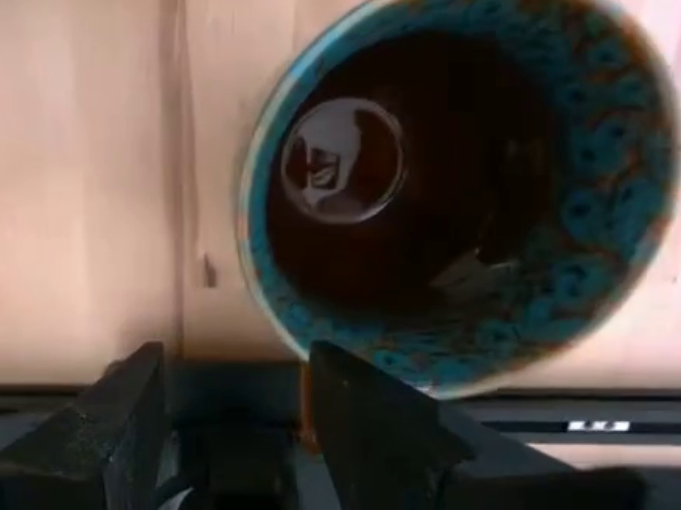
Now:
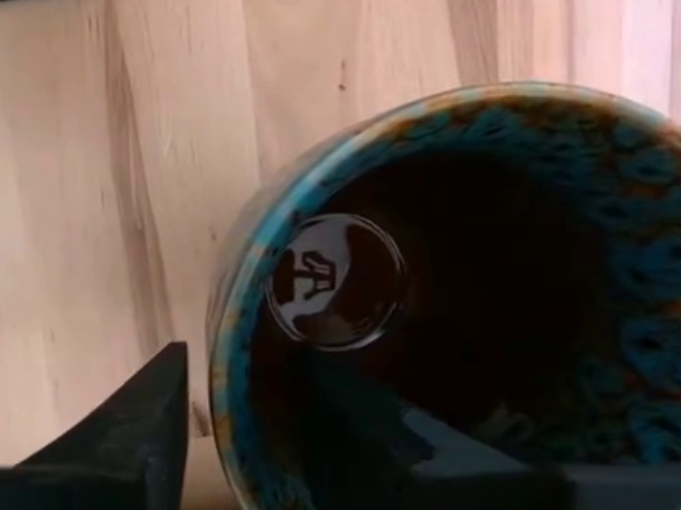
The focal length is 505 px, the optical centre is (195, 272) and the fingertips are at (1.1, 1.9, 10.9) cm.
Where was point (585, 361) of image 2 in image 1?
[534, 227]
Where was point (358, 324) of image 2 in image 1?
[361, 201]
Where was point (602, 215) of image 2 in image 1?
[568, 99]
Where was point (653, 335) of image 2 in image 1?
[585, 204]
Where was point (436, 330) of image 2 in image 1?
[425, 213]
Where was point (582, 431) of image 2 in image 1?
[516, 279]
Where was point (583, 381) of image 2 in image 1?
[529, 243]
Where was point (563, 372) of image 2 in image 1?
[518, 239]
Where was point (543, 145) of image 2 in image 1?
[531, 28]
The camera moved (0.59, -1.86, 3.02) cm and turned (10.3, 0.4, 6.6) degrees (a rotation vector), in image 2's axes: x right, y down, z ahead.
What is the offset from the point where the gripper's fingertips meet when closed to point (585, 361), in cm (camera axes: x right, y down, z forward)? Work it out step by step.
Same point in image 1: (534, 227)
Lens distortion: small
Corrected for the turn = (534, 227) rotated by (-10.3, -0.4, -6.6) degrees = (525, 280)
Shift in y = 280 − 361 = -81 px
Pixels from centre = 280 − 272 = 8 px
Depth = (focal length × move down − pixels from centre × move ahead) ÷ shift = (505 × (-1.86) − 8 × 3.02) ÷ (-81) = (-939.3 − 24.16) ÷ (-81) = -963.46 ÷ (-81) = 11.9 cm
Right of the camera = (x − centre x) × depth ÷ focal length = (585 − 195) × 11.9 ÷ 505 = 9.2 cm
Down from the camera = (y − centre y) × depth ÷ focal length = (361 − 272) × 11.9 ÷ 505 = 2.1 cm
Offset = (right, down, depth) − fingertips = (9.2, 2.1, 11.9) − (1.1, 1.9, 10.9) = (8.1, 0.2, 1.0) cm
Between the fingers? no
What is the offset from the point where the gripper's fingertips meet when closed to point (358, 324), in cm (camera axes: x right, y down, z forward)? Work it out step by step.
Same point in image 1: (361, 201)
Lens distortion: small
Corrected for the turn = (361, 201) rotated by (-10.3, -0.4, -6.6) degrees = (351, 274)
Shift in y = 274 − 324 = -50 px
Pixels from centre = 274 − 272 = 2 px
Depth = (focal length × move down − pixels from centre × move ahead) ÷ shift = (505 × (-1.86) − 2 × 3.02) ÷ (-50) = (-939.3 − 6.04) ÷ (-50) = -945.34 ÷ (-50) = 18.9 cm
Right of the camera = (x − centre x) × depth ÷ focal length = (358 − 195) × 18.9 ÷ 505 = 6.1 cm
Down from the camera = (y − centre y) × depth ÷ focal length = (324 − 272) × 18.9 ÷ 505 = 1.9 cm
Offset = (right, down, depth) − fingertips = (6.1, 1.9, 18.9) − (1.1, 1.9, 10.9) = (5.0, 0.0, 8.0) cm
Between the fingers? no
